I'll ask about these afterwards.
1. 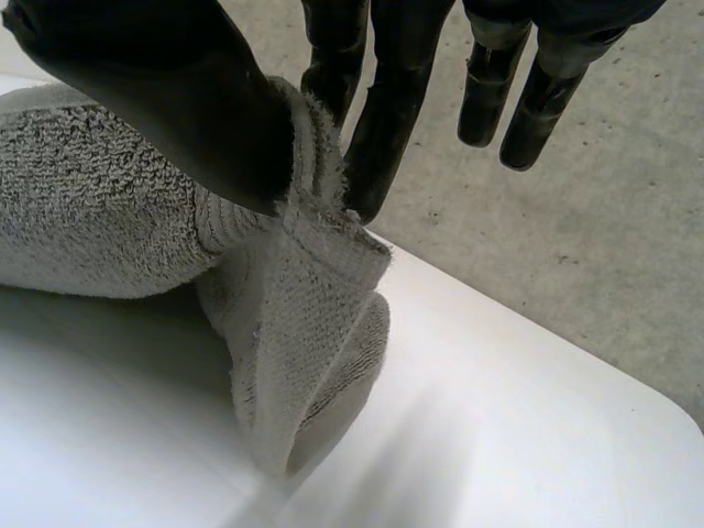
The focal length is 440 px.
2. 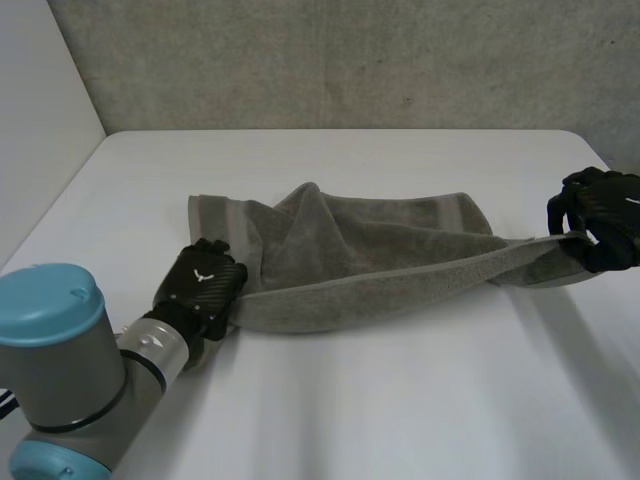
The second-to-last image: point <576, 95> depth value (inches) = 23.2
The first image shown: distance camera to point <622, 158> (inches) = 22.8
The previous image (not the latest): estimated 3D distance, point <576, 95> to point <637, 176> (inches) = 5.4
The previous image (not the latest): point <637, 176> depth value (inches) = 22.6
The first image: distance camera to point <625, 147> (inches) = 22.6
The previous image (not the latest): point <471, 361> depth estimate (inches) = 19.7
